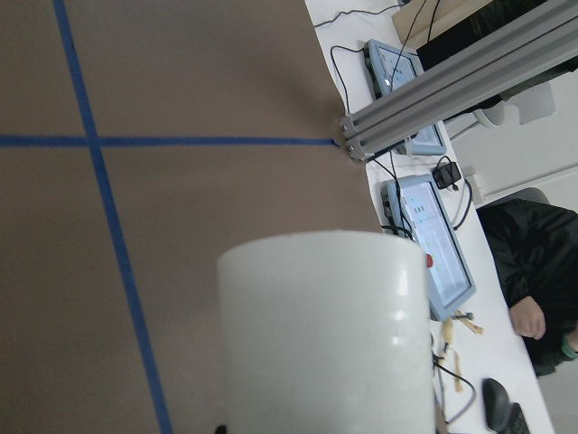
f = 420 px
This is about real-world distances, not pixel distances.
pixel (150, 220) to pixel (140, 195) dist:
2 cm
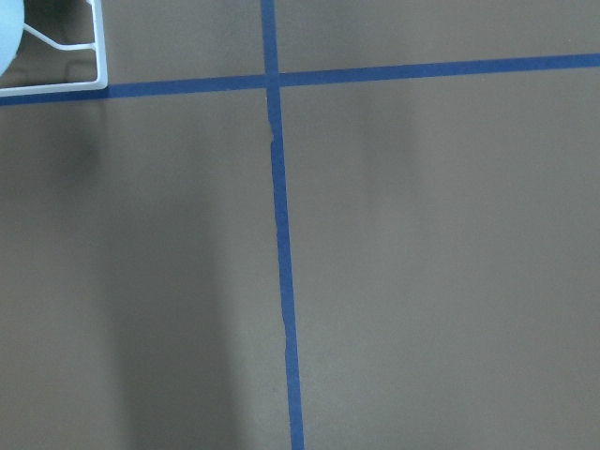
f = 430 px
pixel (570, 51) to pixel (297, 122) dist:
21 cm
